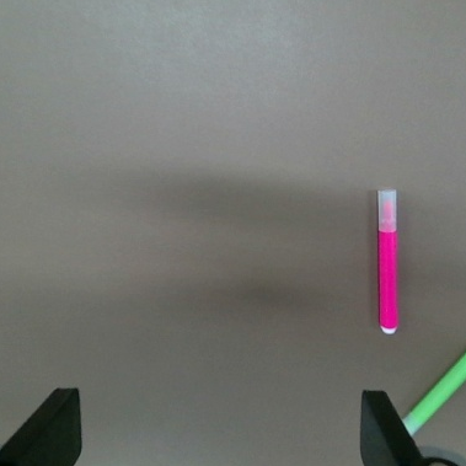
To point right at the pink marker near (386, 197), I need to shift 12.6 cm to the right and 6.0 cm up.
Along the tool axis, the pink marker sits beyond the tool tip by 25.3 cm.
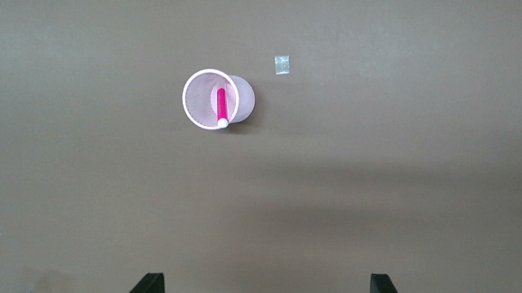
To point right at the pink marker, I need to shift 10.4 cm to the left and 12.0 cm up.
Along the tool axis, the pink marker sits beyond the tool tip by 41.5 cm.
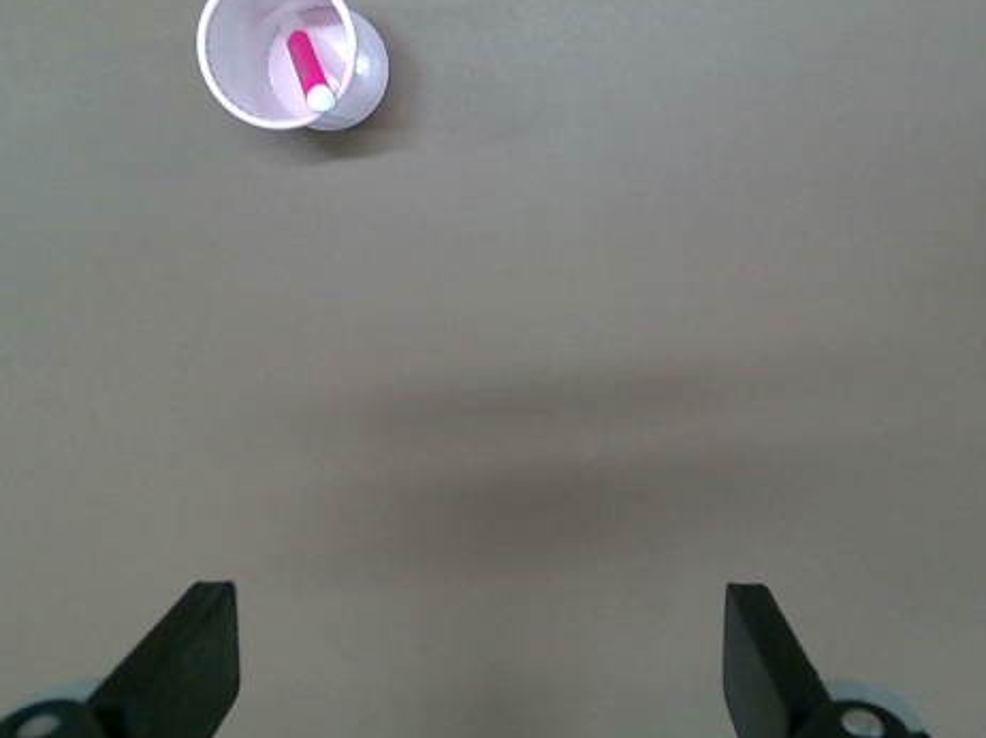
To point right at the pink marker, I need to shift 10.8 cm to the left and 14.5 cm up.
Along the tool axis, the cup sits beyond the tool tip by 35.9 cm.
